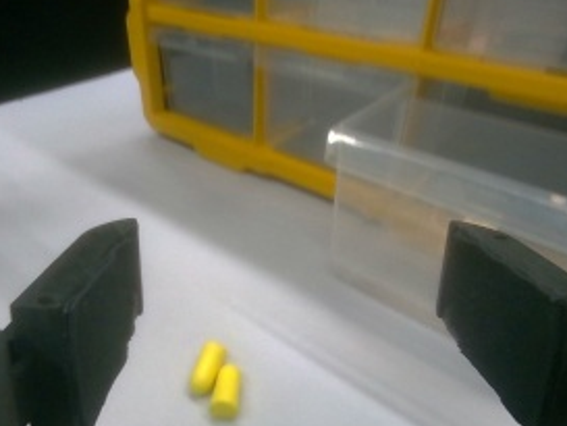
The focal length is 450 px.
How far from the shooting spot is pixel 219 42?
339 mm

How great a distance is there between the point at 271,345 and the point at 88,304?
171mm

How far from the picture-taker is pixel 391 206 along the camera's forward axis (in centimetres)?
21.0

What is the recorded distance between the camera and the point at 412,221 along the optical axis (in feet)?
0.676

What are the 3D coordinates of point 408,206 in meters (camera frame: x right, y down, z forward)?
(0.055, -0.003, 0.204)

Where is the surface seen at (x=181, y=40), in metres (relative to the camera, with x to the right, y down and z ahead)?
(-0.083, -0.140, 0.362)

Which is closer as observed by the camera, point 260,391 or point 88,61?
point 260,391

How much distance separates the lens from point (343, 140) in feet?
0.660

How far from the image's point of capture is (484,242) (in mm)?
90

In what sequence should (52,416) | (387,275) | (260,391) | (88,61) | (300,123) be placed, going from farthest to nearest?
1. (88,61)
2. (300,123)
3. (387,275)
4. (260,391)
5. (52,416)

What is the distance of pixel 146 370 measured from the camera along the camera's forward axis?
21.1cm

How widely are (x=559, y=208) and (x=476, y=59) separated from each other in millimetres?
118

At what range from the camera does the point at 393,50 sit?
26.4 centimetres

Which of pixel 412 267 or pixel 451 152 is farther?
pixel 451 152

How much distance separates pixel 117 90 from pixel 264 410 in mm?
460

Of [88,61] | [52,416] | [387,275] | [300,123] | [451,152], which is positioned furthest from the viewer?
[88,61]

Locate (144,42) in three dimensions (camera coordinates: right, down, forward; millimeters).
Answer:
(-122, -149, 385)

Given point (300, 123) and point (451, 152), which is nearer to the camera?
point (451, 152)

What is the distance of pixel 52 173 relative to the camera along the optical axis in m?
0.365

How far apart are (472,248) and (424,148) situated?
178 mm

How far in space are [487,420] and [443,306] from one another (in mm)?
135

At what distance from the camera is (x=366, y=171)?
0.642 ft

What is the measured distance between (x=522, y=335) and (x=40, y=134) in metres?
0.459
